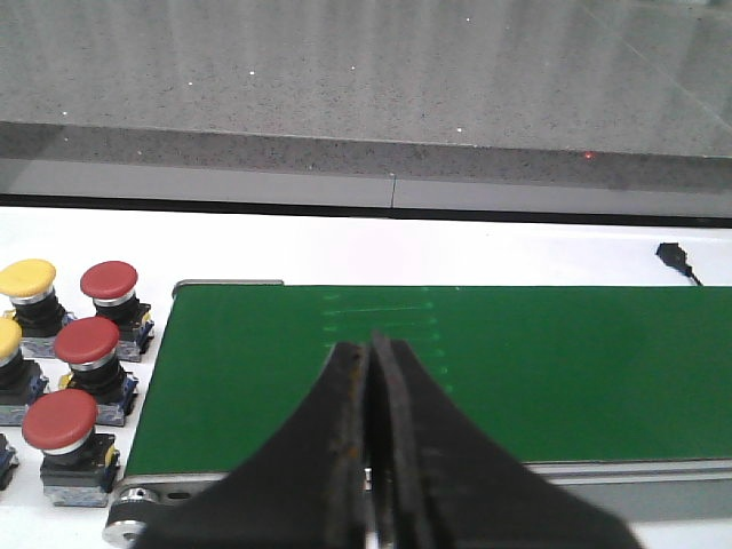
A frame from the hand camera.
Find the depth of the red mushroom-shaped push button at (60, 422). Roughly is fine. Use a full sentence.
The picture puts the red mushroom-shaped push button at (60, 422) at a depth of 12 inches.
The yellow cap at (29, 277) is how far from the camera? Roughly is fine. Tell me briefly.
The depth of the yellow cap at (29, 277) is 16 inches.
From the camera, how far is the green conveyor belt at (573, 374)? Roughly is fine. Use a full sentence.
Looking through the camera, the green conveyor belt at (573, 374) is about 15 inches away.
